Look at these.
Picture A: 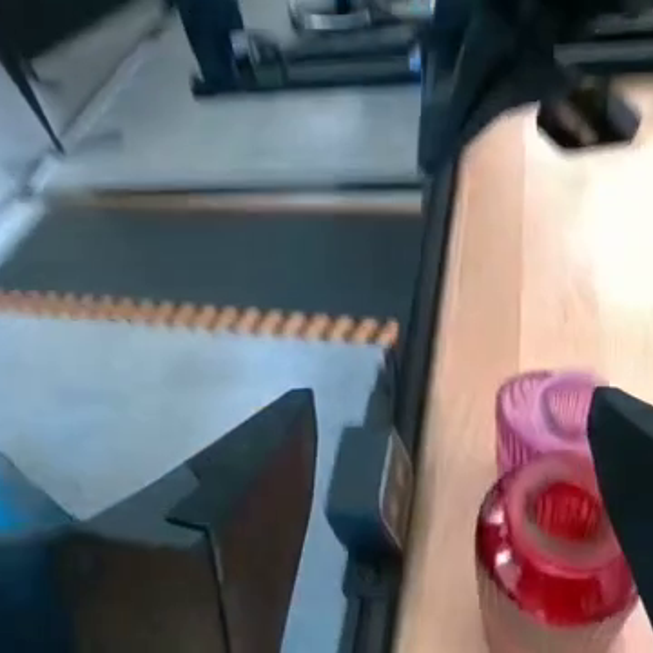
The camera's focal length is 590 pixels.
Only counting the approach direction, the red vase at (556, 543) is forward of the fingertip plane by 3 cm.
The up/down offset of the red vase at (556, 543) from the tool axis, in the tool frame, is 5 cm down.
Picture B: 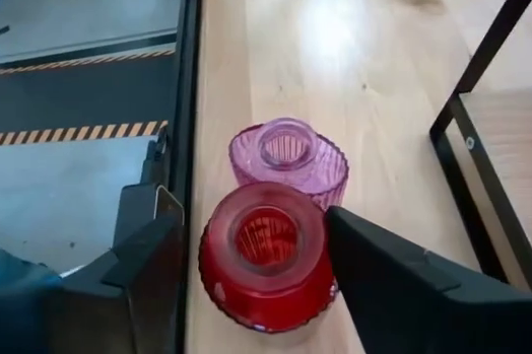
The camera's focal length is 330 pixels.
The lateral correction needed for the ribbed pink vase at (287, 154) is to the right.
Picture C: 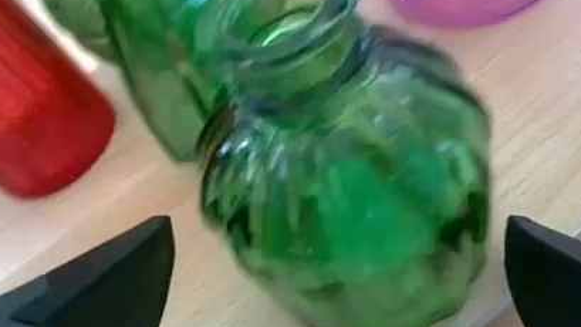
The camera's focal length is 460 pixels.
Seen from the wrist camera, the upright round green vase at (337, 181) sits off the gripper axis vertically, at 2 cm up.
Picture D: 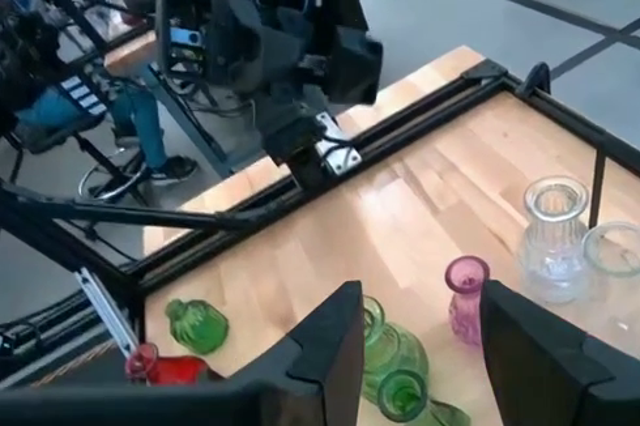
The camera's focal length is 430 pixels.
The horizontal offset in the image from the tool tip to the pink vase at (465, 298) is 7 cm to the right.
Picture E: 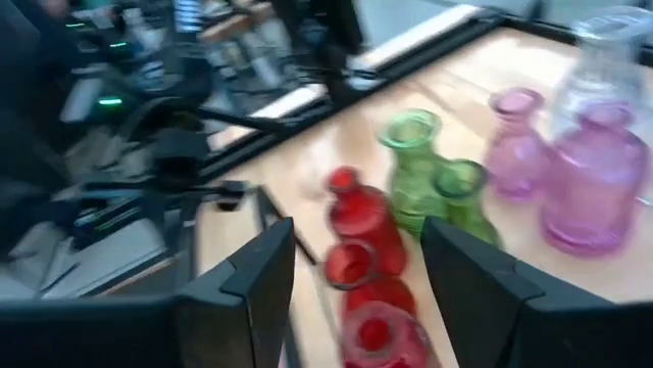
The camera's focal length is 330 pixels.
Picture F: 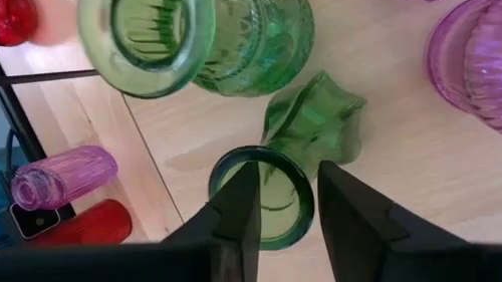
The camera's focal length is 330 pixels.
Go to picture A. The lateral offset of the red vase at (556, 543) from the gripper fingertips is 3 cm to the right.
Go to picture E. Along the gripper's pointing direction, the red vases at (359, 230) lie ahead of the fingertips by 16 cm.
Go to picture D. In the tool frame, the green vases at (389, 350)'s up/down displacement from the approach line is 15 cm down.
